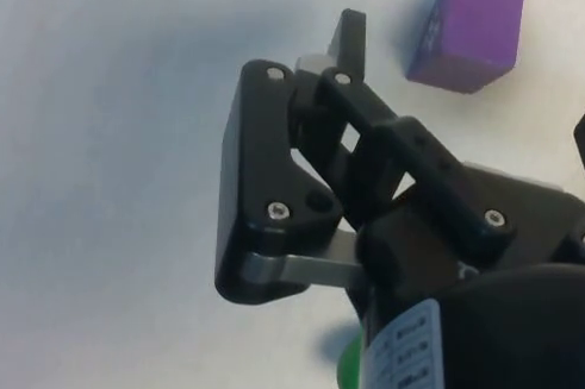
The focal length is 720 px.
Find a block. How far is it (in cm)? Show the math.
Pixel: (468, 43)
Endpoints: (432, 10), (519, 35)
Size in the image = sqrt((519 - 432)^2 + (35 - 10)^2) = 91 px
Actual size ≈ 3.4 cm
Distance from the camera = focal length * actual size / size in the image = 720 * 3.4 / 91 = 26.9 cm
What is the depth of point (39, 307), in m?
0.370
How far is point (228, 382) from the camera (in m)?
0.415
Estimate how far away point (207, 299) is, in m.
0.372
